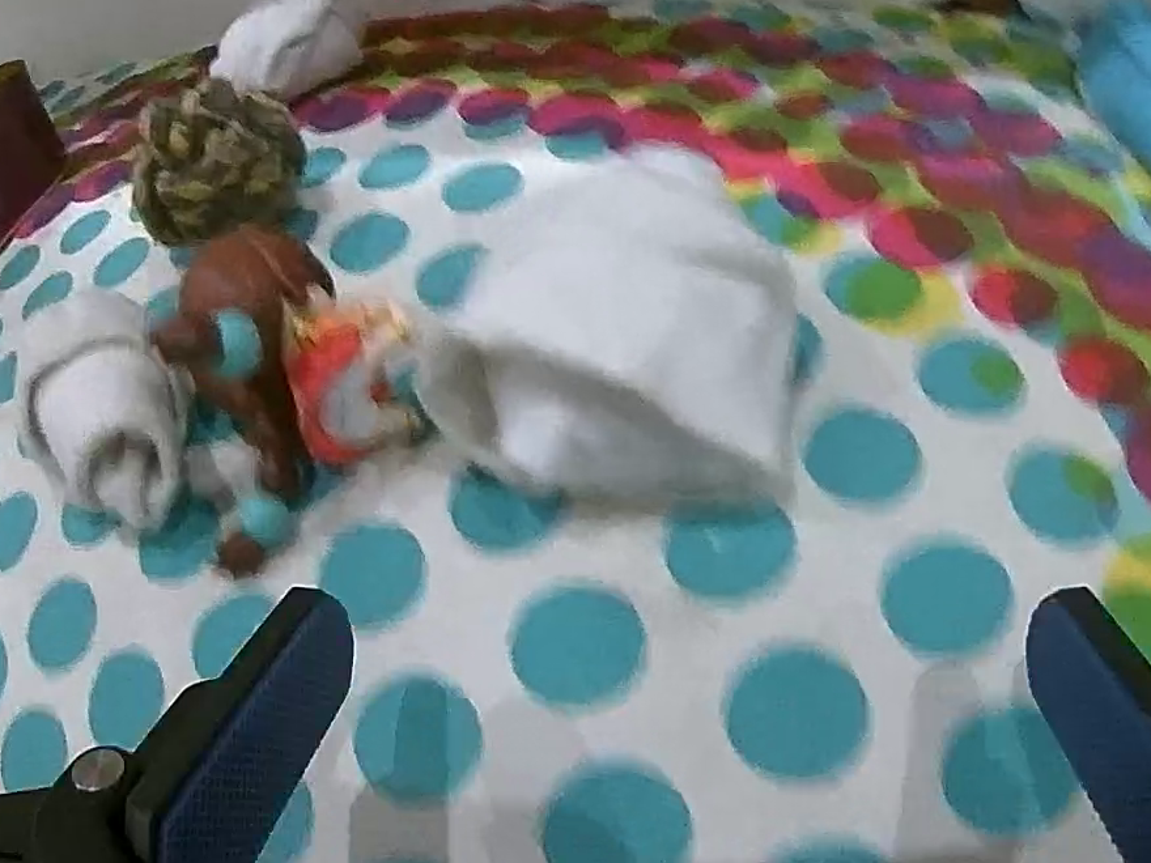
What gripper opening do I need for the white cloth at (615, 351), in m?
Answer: 0.063 meters
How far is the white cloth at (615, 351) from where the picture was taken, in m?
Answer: 0.128 meters
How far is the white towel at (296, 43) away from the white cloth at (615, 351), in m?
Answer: 0.215 meters
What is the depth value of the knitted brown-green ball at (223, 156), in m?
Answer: 0.188 meters
